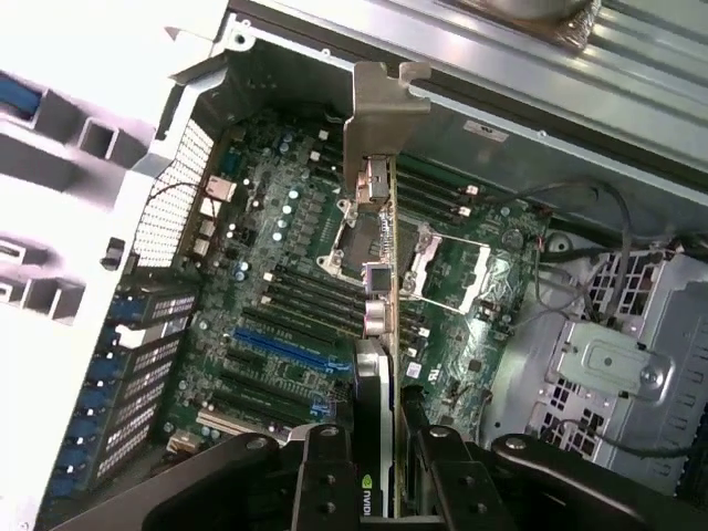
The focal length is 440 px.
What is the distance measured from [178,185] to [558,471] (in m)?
0.28

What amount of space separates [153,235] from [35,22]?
0.29 meters

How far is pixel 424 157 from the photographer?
1.319 feet

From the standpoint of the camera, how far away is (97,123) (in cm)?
37.6

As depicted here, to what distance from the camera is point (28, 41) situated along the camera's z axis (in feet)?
1.37

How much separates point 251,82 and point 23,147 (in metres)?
0.20

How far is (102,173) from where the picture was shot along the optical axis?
1.364ft

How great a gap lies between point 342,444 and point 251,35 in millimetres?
244

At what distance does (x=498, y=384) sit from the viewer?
16.67 inches

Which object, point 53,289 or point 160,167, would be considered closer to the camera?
point 160,167

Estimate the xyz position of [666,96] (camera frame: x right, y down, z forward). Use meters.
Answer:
(0.319, -0.177, 0.438)

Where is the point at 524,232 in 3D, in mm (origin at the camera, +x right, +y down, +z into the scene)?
(162, -36, 409)

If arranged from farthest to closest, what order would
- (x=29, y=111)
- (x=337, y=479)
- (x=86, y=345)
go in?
(x=29, y=111)
(x=86, y=345)
(x=337, y=479)

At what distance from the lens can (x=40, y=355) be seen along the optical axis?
1.354ft

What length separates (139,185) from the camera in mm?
252

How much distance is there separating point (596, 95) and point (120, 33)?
0.48 metres

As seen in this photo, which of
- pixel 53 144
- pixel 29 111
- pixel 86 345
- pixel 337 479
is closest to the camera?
pixel 337 479

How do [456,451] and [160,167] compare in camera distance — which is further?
[160,167]

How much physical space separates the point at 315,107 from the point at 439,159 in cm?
12.0

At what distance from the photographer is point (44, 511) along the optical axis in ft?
0.90

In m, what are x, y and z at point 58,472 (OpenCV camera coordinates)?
(-0.193, 0.132, 0.282)

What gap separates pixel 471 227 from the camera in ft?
1.33

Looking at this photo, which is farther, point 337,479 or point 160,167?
point 160,167
